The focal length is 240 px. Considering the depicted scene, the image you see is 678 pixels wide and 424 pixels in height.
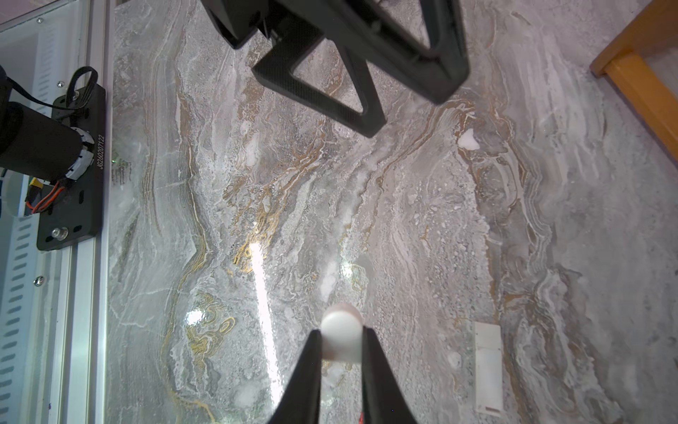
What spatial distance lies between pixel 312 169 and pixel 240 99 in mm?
129

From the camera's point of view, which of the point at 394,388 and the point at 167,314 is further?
the point at 167,314

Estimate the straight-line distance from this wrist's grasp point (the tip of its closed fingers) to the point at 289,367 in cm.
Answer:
13.5

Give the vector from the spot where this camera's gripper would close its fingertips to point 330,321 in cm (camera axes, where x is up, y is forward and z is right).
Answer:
(1.0, -0.3, -0.4)

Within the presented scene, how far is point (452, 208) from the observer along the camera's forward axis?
0.211m

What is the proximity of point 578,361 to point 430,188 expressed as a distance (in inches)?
6.16

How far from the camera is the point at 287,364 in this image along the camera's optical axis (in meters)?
0.201

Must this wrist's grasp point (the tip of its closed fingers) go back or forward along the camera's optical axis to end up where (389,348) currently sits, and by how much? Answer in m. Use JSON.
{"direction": "forward", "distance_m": 0.096}

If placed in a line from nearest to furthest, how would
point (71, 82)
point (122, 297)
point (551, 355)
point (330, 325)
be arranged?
point (330, 325) → point (551, 355) → point (122, 297) → point (71, 82)

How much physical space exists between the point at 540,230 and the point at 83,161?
474mm

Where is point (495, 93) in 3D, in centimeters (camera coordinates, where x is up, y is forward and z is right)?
(10.5, 23.3, 15.3)

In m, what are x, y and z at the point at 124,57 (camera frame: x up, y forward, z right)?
(0.198, 0.334, -0.302)

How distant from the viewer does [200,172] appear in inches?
10.40

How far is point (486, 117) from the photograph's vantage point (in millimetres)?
228

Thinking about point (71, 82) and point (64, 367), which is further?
point (71, 82)

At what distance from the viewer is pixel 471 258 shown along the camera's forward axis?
19.9 cm

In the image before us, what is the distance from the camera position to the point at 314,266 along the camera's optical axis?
218 mm

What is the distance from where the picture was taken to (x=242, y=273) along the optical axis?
0.746ft

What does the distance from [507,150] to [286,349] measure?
0.257 m

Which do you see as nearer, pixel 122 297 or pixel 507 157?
pixel 507 157

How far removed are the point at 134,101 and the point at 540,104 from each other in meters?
0.464

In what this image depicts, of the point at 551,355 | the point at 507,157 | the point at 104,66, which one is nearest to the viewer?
the point at 551,355

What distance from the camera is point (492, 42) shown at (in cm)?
24.7

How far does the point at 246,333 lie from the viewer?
212 mm

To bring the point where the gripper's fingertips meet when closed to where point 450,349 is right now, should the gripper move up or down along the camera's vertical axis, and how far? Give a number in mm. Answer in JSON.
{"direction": "down", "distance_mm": 52}

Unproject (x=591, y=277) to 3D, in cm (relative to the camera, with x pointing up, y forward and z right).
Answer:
(-5.0, 18.2, 19.4)

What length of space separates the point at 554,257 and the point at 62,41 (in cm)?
68.3
